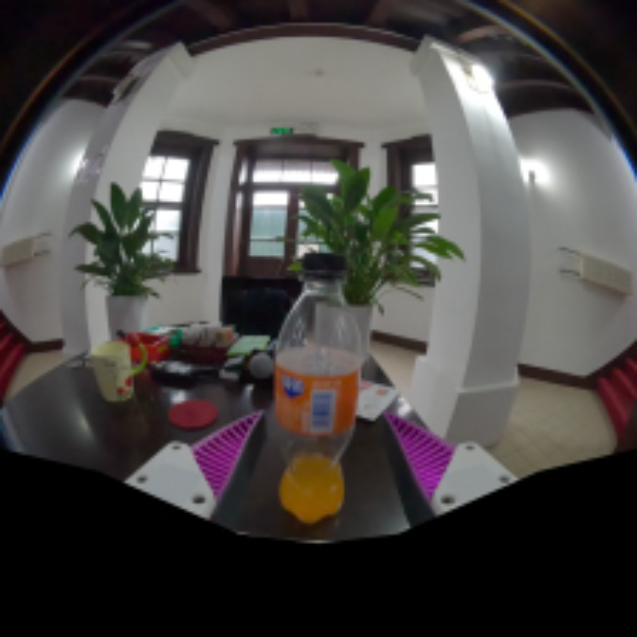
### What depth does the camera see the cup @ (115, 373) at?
Around 31.0 cm.

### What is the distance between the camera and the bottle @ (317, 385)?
Around 14.7 cm.

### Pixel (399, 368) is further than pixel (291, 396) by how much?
Around 241.6 cm.

